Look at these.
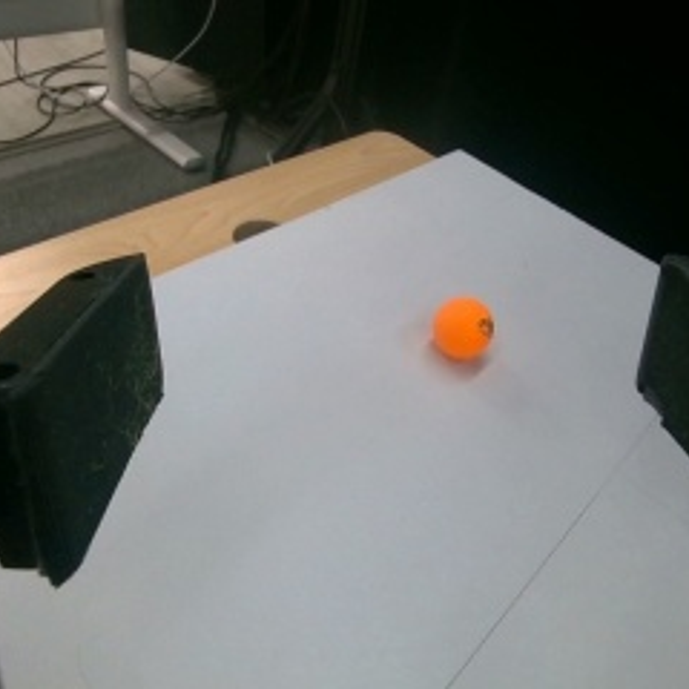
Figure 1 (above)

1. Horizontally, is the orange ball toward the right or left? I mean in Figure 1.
right
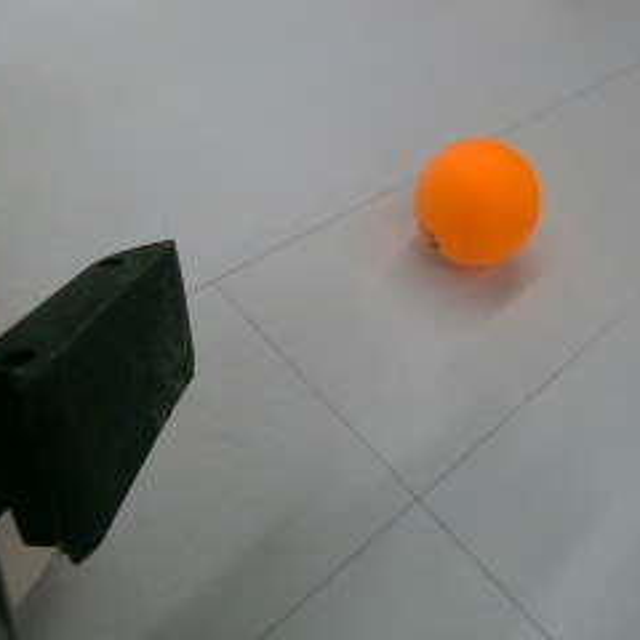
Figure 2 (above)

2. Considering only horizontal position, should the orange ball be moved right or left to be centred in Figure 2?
left
